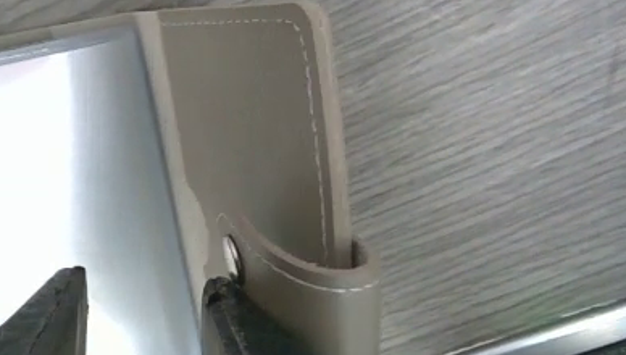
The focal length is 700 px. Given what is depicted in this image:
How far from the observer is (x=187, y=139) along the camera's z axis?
17.5 centimetres

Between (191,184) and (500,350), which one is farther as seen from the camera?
(500,350)

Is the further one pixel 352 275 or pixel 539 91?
pixel 539 91

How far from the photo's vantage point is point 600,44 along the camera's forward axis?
18.9 centimetres

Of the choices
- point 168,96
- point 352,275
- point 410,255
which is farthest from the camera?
point 410,255

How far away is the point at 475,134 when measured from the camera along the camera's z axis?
19.2 centimetres

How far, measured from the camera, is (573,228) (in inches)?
7.95

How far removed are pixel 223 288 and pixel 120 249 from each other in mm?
70

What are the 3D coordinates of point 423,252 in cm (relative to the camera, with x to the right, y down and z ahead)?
(2.9, 2.1, 20.0)

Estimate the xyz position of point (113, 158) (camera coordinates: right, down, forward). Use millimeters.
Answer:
(-54, -5, 184)

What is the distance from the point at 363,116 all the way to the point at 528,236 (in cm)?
5.5

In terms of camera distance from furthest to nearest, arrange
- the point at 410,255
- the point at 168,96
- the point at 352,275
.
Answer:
the point at 410,255 → the point at 168,96 → the point at 352,275

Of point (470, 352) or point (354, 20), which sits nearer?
point (354, 20)

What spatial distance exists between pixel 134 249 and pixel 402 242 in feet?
0.242

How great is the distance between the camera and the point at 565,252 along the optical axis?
20.4cm

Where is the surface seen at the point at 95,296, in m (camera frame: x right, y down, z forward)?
(-0.063, 0.034, 0.194)

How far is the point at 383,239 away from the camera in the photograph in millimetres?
198

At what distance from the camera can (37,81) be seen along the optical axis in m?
0.176

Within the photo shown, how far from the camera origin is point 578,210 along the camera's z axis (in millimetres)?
201

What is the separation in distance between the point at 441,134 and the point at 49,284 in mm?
109

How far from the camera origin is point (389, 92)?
0.614 feet

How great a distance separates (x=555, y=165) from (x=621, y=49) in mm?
31

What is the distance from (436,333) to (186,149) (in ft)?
0.292
